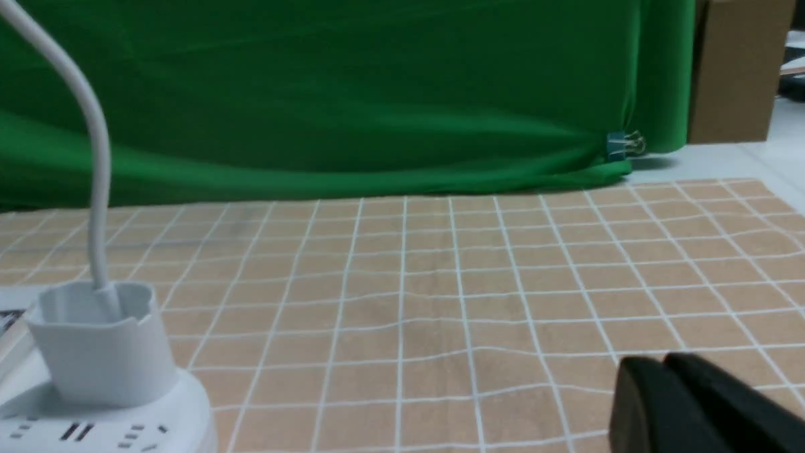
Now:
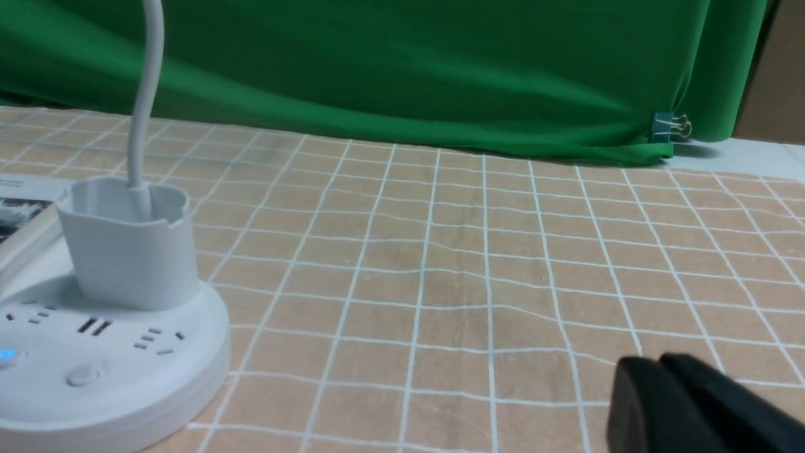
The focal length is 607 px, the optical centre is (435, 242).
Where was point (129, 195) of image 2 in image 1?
[96, 297]
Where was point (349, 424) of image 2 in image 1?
out of view
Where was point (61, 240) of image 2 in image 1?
[35, 351]
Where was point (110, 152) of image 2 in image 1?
[82, 248]
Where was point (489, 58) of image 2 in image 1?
[440, 104]
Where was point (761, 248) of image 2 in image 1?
[728, 251]
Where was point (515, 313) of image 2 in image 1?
[496, 352]
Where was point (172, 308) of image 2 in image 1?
[152, 401]
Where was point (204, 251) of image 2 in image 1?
[182, 336]
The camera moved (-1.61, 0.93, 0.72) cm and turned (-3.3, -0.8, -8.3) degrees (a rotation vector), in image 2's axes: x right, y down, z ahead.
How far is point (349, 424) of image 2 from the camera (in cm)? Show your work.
Match in image 1: out of view, so can't triangulate
Estimated depth ≈ 31.8 cm
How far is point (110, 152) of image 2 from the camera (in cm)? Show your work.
Match in image 1: (82, 248)
Lens distortion: small
With the camera's turn undone = (82, 248) rotated by (3.3, 0.8, 8.3) degrees = (97, 163)
Disparity in x = 97 - 110 = -13 px
Pixels from centre = 97 - 435 = -338 px
Depth = (focal length · move right - pixels from centre · move ahead) / disparity = (607 · (-1.61) - (-338) · 0.72) / (-13) = (-977.27 - (-243.36)) / (-13) = -733.91 / (-13) = 56.5 cm
